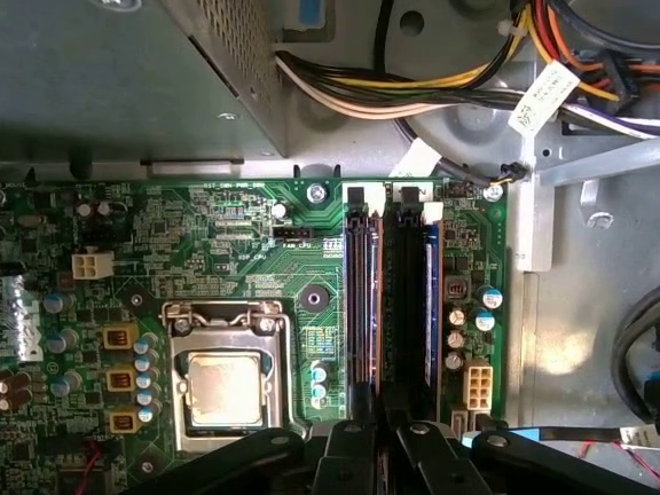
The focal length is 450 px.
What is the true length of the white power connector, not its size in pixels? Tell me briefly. Around 2.0 centimeters long.
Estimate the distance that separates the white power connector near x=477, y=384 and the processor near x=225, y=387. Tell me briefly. Straight line: 10.4 centimeters.
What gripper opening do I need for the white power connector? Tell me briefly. Roughly 1.2 centimeters.
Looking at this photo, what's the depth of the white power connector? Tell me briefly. 18.4 centimeters from the camera.
